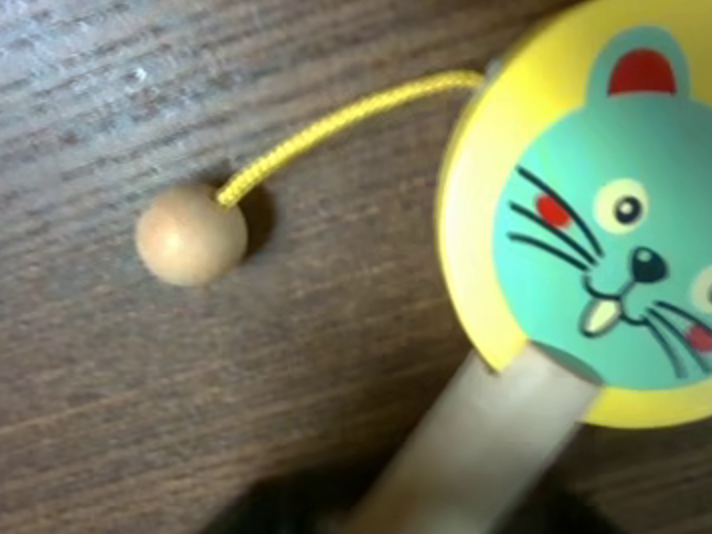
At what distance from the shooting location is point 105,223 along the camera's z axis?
0.269ft

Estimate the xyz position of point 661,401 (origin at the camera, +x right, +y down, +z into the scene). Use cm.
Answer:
(3.6, 1.6, 7.3)

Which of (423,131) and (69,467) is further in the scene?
(69,467)

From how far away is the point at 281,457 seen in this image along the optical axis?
93 millimetres

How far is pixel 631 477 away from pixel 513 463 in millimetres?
28

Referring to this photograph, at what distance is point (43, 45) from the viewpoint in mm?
75

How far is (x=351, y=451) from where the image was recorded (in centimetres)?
9.1

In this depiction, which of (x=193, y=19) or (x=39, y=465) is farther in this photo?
(x=39, y=465)

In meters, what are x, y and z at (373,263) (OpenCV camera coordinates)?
(0.002, 0.000, 0.081)

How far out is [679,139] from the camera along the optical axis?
0.211 feet

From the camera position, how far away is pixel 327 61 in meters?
0.07

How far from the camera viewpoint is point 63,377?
0.09m

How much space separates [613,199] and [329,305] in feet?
0.12

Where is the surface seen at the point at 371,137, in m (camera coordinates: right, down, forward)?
(0.002, -0.015, 0.076)

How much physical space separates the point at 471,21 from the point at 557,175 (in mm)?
20

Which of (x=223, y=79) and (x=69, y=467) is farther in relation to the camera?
(x=69, y=467)

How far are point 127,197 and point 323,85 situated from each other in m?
0.03

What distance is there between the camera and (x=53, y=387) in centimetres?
9.1

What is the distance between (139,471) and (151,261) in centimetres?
3.8

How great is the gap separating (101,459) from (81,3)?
0.06 metres

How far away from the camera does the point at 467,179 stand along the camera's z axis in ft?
0.22
